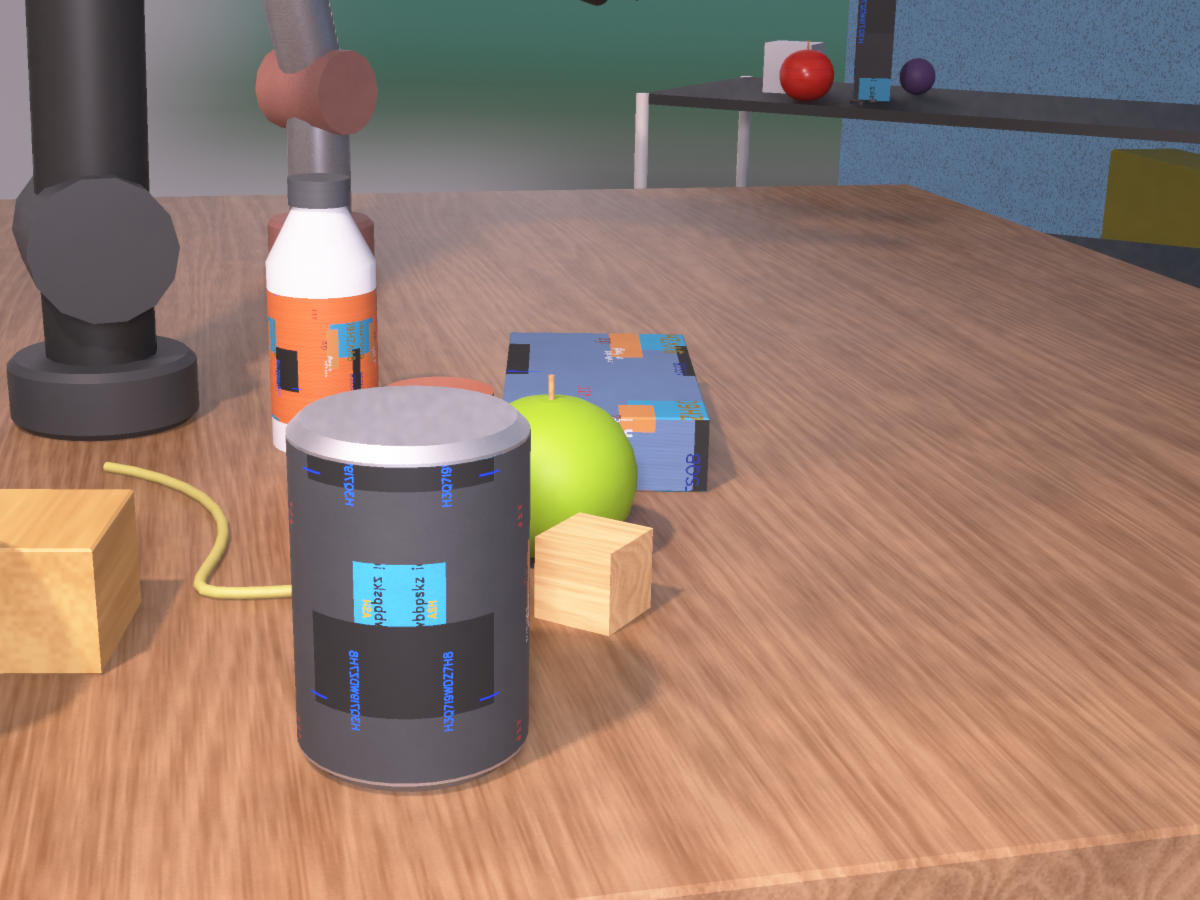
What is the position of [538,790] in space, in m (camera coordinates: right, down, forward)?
(-0.019, 0.104, 0.506)

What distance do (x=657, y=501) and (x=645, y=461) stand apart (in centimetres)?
2.1

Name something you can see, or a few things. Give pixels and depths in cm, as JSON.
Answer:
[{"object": "bottle", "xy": [319, 301], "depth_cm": 79.6}]

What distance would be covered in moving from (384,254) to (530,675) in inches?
31.30

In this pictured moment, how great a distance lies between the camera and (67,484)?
771mm

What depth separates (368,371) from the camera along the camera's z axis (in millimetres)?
821

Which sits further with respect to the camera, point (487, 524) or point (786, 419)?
point (786, 419)

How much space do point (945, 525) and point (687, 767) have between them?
0.262 metres

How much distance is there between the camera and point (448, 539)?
47.8 cm

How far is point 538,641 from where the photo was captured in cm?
61.1

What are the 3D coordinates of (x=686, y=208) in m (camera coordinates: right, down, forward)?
(0.083, -0.230, 1.579)

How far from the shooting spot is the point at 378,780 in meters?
0.498

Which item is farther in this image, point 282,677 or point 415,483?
point 282,677

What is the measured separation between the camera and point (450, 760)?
49.9 cm

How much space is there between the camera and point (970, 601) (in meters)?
0.656

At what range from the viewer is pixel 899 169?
5.226 m

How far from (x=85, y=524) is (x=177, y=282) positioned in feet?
2.143

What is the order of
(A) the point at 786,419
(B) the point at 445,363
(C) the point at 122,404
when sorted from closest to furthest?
(C) the point at 122,404
(A) the point at 786,419
(B) the point at 445,363
